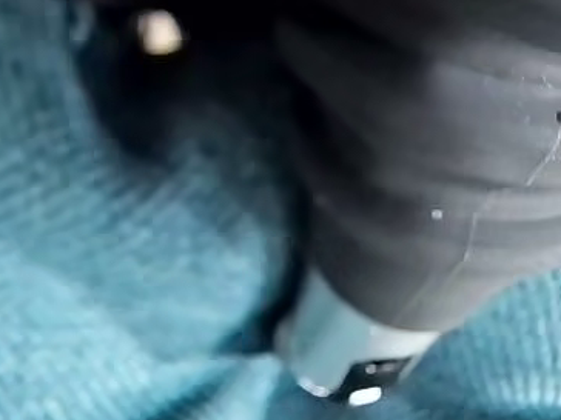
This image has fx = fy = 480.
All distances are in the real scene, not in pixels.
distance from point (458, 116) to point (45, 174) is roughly 6 cm
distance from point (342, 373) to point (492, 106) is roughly 4 cm
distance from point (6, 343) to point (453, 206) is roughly 7 cm
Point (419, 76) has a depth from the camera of 6 cm.
